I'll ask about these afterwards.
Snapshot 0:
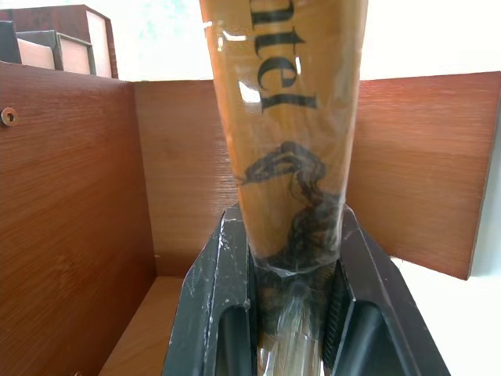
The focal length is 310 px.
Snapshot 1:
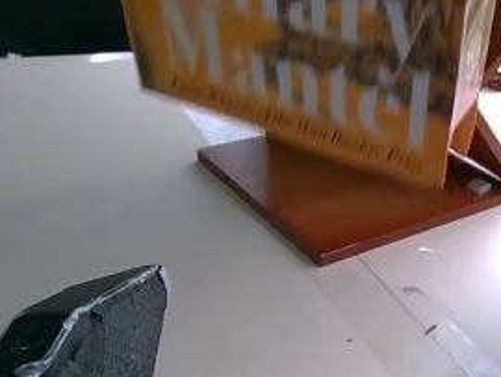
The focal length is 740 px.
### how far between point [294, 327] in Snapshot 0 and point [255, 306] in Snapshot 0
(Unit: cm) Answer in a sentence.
The estimated distance from point [255, 306] in Snapshot 0 to point [294, 327] in Snapshot 0 is 0.9 centimeters.

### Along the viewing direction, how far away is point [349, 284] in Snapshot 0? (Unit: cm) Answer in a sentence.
Point [349, 284] in Snapshot 0 has a depth from the camera of 6.1 centimeters.

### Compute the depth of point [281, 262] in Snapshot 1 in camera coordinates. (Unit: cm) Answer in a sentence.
By my estimate, point [281, 262] in Snapshot 1 is 45.7 centimeters from the camera.

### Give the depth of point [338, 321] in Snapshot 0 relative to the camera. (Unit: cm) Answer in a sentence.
Point [338, 321] in Snapshot 0 is at a depth of 6.2 centimeters.

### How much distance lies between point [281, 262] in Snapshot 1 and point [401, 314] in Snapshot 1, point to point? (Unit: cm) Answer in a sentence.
The real-world distance between point [281, 262] in Snapshot 1 and point [401, 314] in Snapshot 1 is approximately 8.5 centimeters.

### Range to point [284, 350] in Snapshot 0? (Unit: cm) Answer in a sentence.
Point [284, 350] in Snapshot 0 sits 6.6 centimeters from the camera.

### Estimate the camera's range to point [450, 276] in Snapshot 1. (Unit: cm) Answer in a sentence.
The distance from the camera to point [450, 276] in Snapshot 1 is 44.8 centimeters.

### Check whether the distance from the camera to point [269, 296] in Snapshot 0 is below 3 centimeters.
nope

